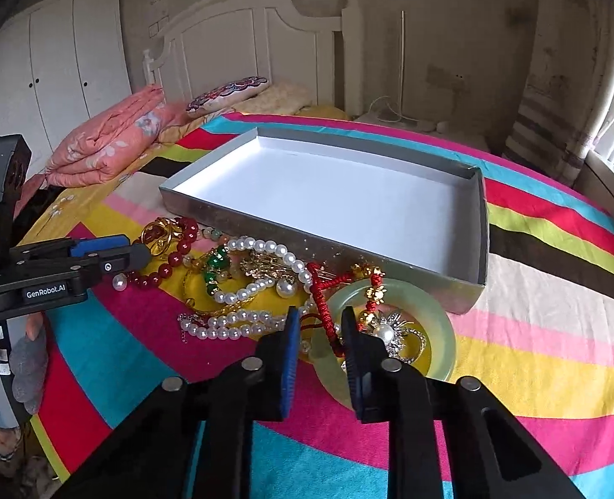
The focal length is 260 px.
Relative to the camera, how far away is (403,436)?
0.152 ft

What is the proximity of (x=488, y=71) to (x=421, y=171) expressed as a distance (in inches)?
34.95

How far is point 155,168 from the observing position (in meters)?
0.351

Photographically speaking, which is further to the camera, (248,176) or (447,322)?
(248,176)

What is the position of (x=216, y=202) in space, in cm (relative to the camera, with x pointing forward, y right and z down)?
(25.1, -9.2, -4.8)

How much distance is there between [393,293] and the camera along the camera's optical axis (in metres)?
0.142

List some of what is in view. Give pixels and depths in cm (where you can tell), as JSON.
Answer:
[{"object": "empty silver tray", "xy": [274, 226], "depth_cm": 17.3}, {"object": "folded pink quilt", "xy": [106, 138]}, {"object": "red cord bracelet", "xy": [325, 285]}, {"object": "jade bangle", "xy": [438, 323]}]

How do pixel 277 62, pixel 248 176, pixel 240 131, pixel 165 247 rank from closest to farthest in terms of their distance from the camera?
1. pixel 165 247
2. pixel 248 176
3. pixel 240 131
4. pixel 277 62

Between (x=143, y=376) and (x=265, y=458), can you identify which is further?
(x=143, y=376)

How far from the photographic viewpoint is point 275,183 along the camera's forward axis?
0.266 meters

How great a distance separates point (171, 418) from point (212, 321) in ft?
0.335

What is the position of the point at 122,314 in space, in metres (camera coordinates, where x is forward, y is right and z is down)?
(0.162, -0.146, 0.050)

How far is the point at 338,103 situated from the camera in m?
1.004

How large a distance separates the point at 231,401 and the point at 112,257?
144 millimetres

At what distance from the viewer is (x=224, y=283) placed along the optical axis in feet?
0.573

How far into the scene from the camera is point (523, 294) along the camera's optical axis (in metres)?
0.145

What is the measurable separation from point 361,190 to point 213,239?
14.6 cm

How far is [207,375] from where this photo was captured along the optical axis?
13.0 cm
